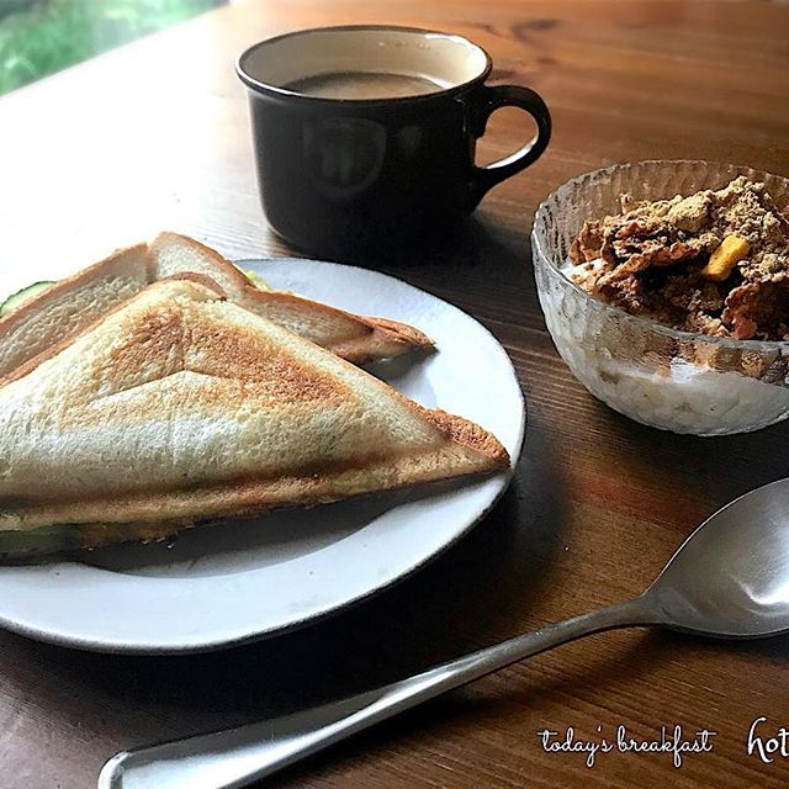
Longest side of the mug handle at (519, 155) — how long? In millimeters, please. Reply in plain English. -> The true length of the mug handle at (519, 155), not its pixel size, is 48 millimeters.
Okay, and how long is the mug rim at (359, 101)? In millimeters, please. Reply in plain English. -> Based on the photo, the length of the mug rim at (359, 101) is estimated at 91 millimeters.
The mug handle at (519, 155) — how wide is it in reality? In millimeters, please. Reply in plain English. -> Width-wise, the mug handle at (519, 155) comes in at 29 millimeters.
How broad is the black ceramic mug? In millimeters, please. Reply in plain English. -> Edge to edge, the black ceramic mug spans 82 millimeters.
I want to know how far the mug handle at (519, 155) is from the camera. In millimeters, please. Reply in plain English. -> The mug handle at (519, 155) lies at roughly 544 millimeters from the camera.
